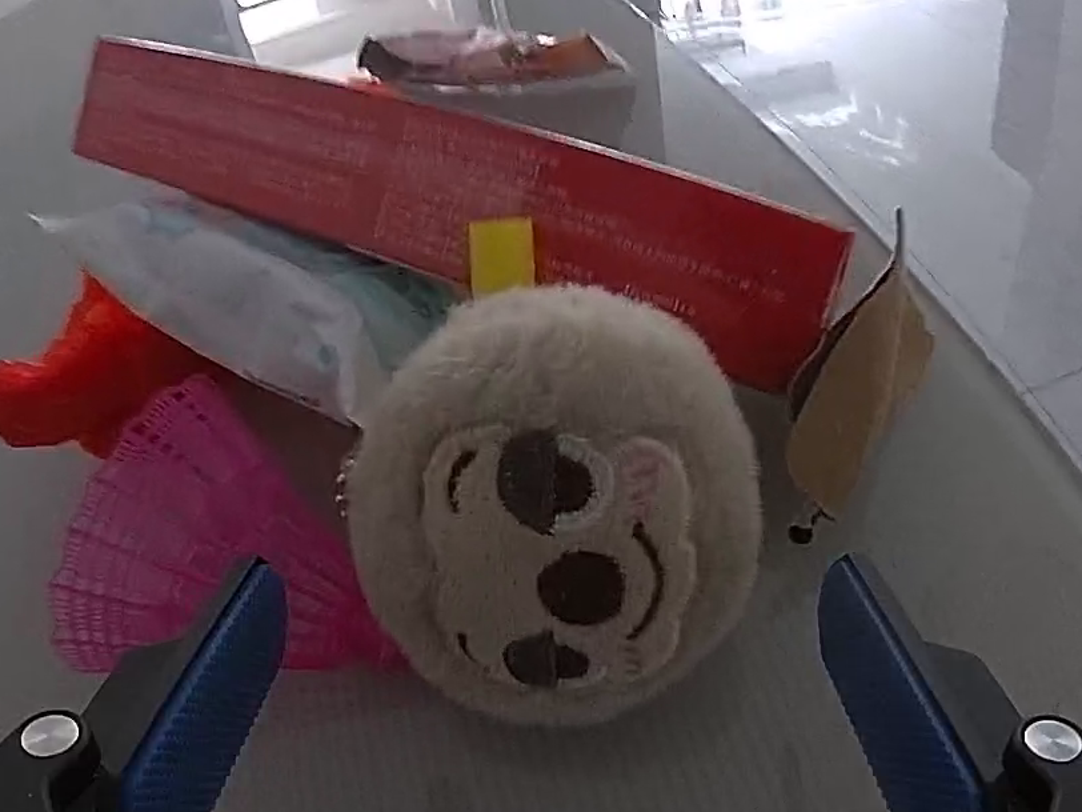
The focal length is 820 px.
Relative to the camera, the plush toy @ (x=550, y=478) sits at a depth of 4.6 inches.
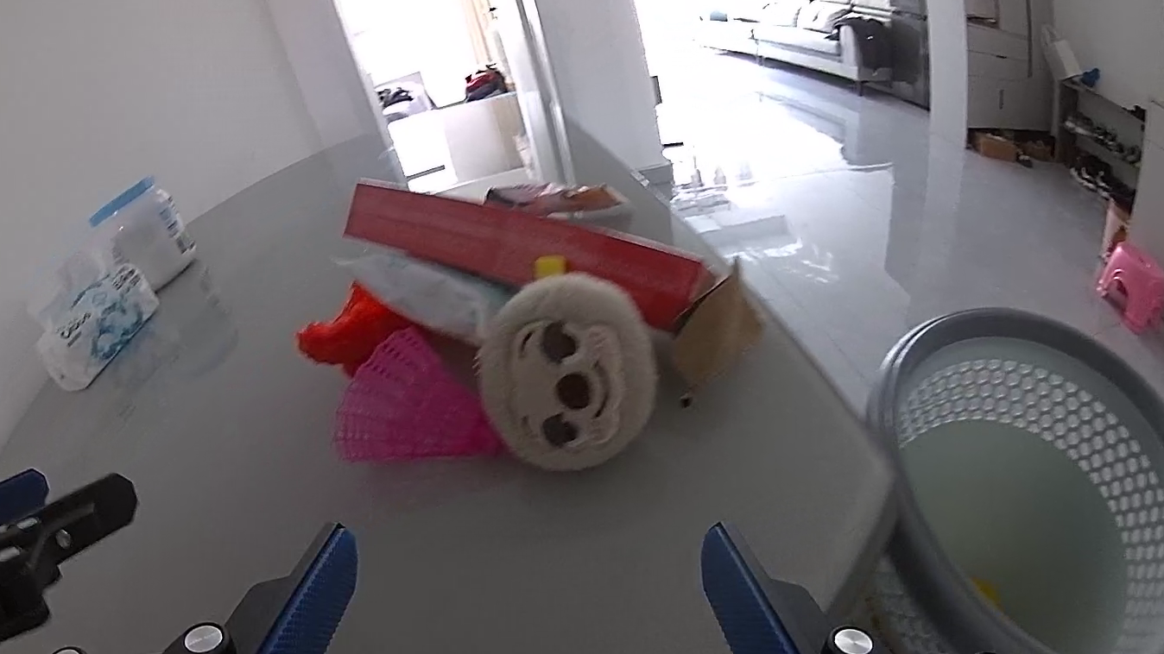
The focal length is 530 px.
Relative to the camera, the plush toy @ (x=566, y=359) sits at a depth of 7.4 inches.
